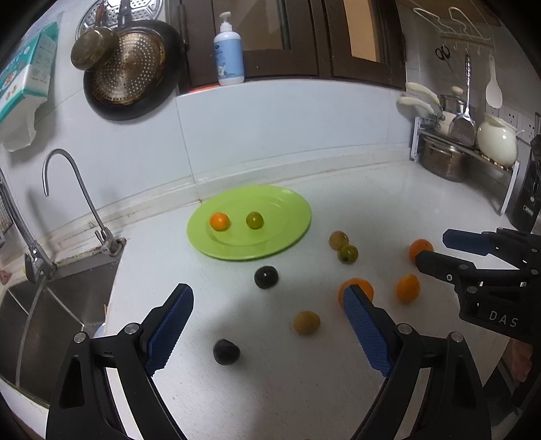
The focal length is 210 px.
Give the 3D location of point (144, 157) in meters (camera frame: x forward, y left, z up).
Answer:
(0.378, 0.270, 0.159)

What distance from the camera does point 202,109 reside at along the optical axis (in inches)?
14.39

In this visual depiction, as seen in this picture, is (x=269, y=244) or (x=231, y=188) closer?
(x=269, y=244)

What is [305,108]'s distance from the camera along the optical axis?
1.405 ft

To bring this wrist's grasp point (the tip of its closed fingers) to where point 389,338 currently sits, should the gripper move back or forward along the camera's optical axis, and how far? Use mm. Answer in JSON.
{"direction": "back", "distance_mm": 68}

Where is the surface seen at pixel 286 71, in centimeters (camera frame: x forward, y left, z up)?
(41.8, -4.8, 40.5)

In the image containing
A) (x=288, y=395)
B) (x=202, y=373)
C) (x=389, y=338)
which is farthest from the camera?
(x=202, y=373)

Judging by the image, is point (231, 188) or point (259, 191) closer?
point (259, 191)

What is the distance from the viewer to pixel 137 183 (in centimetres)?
40.4

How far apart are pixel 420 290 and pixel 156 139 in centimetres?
54.2

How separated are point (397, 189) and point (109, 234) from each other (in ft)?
2.204

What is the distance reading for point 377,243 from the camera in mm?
299

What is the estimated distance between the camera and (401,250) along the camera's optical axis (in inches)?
10.99

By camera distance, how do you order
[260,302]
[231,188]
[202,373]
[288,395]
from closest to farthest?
1. [288,395]
2. [202,373]
3. [260,302]
4. [231,188]

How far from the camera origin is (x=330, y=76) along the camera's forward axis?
0.450 m

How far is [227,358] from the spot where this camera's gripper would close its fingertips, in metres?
0.105

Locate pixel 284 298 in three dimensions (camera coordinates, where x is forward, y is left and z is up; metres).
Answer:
(0.243, -0.020, -0.083)

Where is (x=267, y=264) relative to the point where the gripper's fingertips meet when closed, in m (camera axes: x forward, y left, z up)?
(0.161, 0.001, -0.014)

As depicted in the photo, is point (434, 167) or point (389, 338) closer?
point (389, 338)

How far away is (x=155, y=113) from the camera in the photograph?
1.097 ft

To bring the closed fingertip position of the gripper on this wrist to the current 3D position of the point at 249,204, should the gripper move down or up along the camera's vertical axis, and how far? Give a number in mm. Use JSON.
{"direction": "up", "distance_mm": 86}

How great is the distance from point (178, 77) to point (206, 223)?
0.303 metres

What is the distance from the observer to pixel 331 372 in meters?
0.163

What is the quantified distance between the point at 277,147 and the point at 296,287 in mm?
344

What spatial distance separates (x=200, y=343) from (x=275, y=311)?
0.095 meters

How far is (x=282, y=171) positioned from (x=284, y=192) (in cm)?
10.1

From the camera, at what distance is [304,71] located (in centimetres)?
42.8
